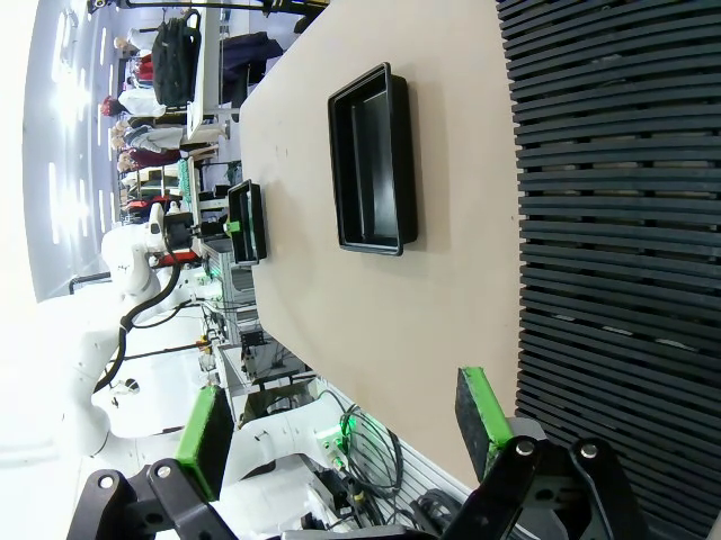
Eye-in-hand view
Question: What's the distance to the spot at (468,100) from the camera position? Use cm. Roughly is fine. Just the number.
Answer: 31

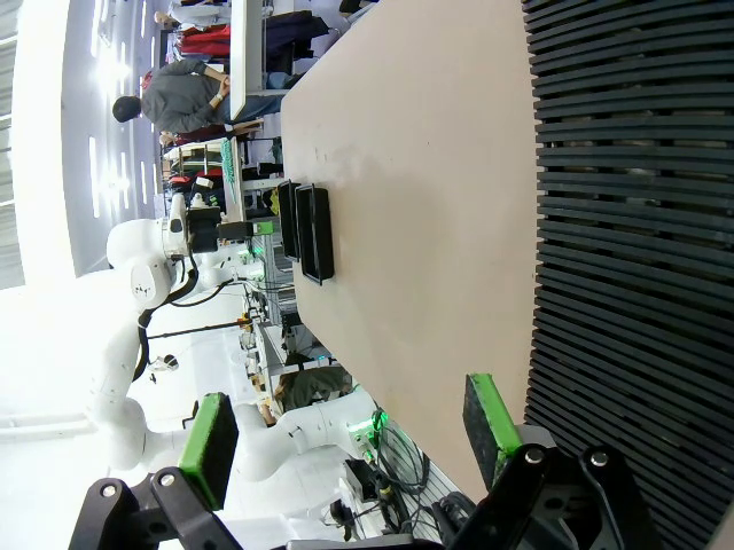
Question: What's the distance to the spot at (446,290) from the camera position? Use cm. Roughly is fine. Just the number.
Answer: 43

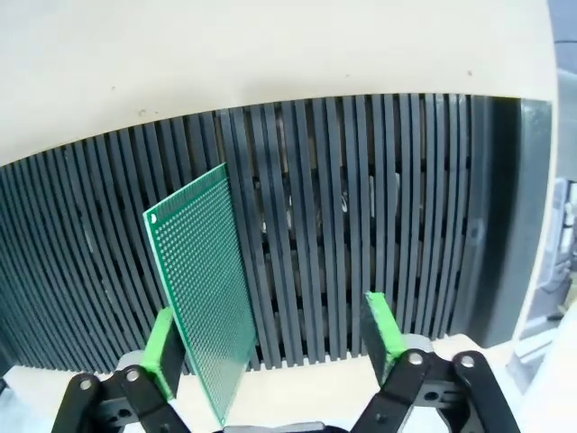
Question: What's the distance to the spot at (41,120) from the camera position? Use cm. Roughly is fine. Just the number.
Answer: 16

